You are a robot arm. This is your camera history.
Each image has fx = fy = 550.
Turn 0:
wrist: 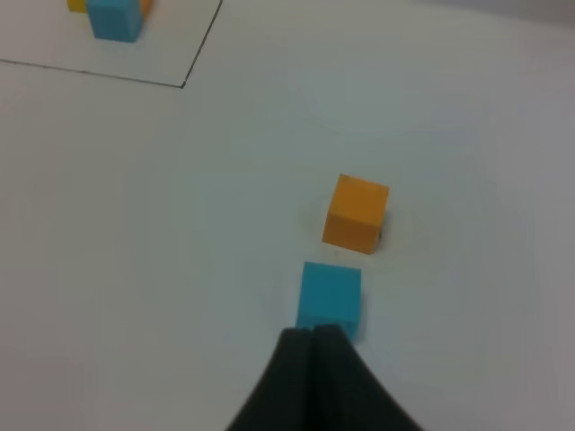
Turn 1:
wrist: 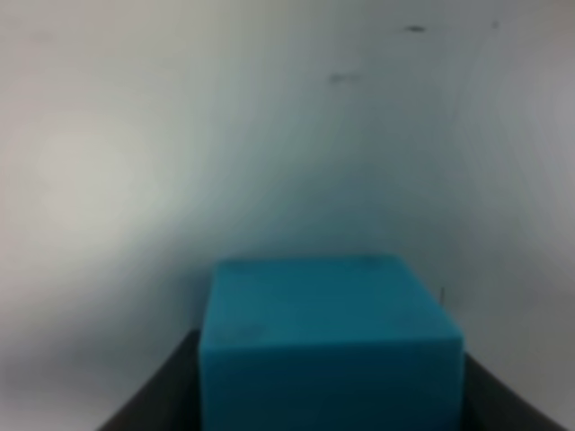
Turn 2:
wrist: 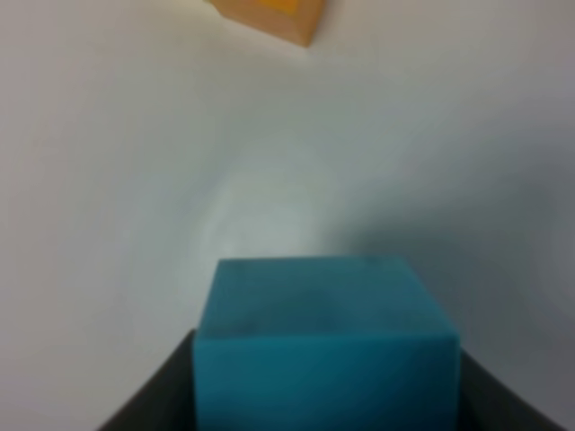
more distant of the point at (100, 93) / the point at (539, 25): the point at (100, 93)
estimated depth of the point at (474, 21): 21.1 centimeters
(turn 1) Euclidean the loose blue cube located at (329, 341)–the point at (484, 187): 5.0 centimeters
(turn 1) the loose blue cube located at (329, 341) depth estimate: 8.7 centimeters
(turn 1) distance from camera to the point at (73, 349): 11.1 centimeters
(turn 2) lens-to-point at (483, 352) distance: 20.9 centimeters
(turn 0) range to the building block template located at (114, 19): 52.6 centimeters
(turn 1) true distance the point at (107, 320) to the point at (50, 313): 1.1 centimeters
